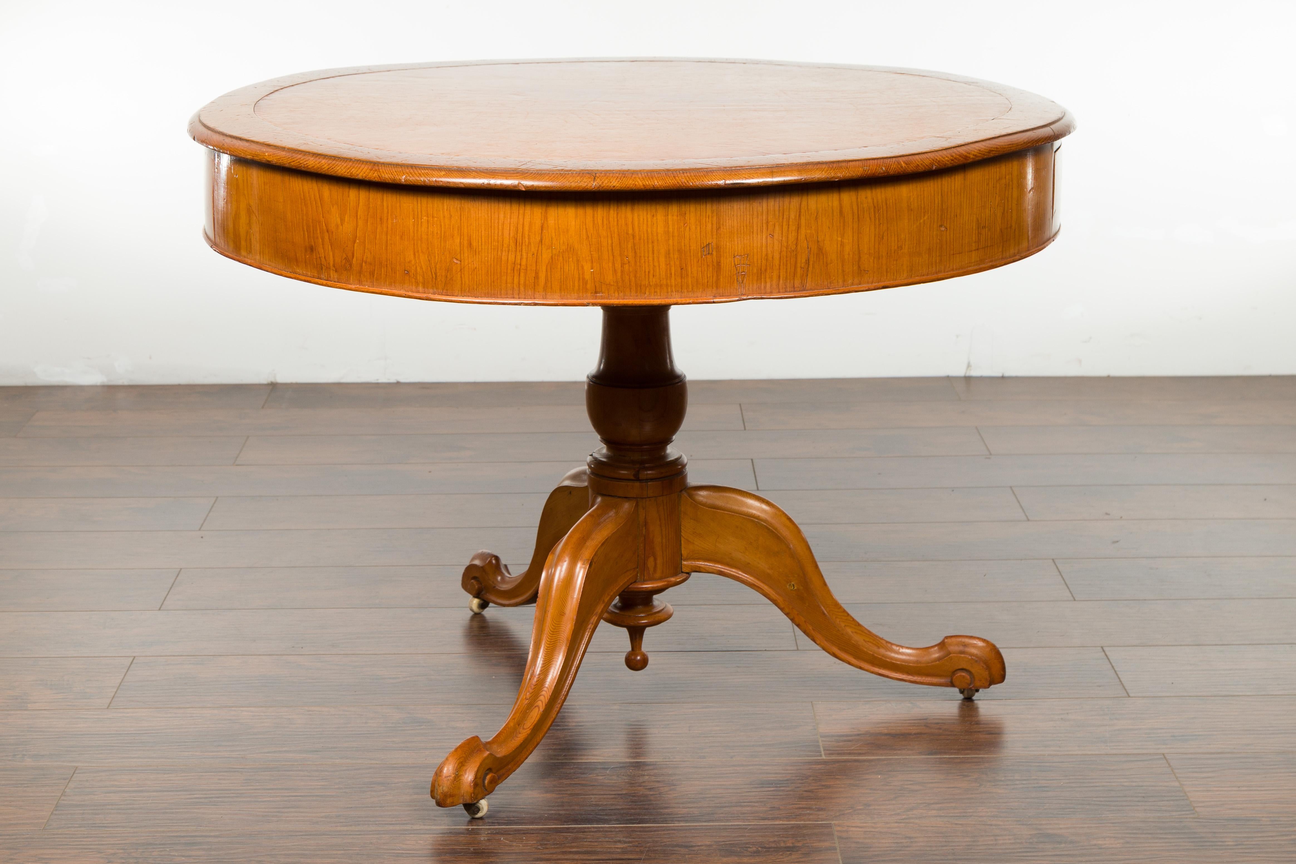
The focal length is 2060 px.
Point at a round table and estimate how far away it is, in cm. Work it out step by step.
Location: (636, 254)
Opposite edges: (209, 189), (1038, 248)
Size in pixels = sqrt((1038 - 209)**2 + (248 - 189)**2) = 831 px
Real size ~ 89.3 cm
Distance = focal length * real size / size in pixels = 2060 * 89.3 / 831 = 221.4 cm
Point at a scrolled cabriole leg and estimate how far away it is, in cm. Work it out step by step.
Location: (808, 595)
Opposite edges: (681, 507), (976, 691)
Size in pixels = sqrt((976 - 681)**2 + (691 - 507)**2) = 348 px
Real size ~ 45.2 cm
Distance = focal length * real size / size in pixels = 2060 * 45.2 / 348 = 267.6 cm
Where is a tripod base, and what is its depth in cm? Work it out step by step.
Location: (657, 552)
Opposite edges: (467, 571), (988, 641)
Size in pixels = sqrt((988 - 467)**2 + (641 - 571)**2) = 526 px
Real size ~ 66.9 cm
Distance = focal length * real size / size in pixels = 2060 * 66.9 / 526 = 262.0 cm
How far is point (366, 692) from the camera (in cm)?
278.4
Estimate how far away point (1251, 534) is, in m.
3.286
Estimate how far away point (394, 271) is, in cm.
209.8
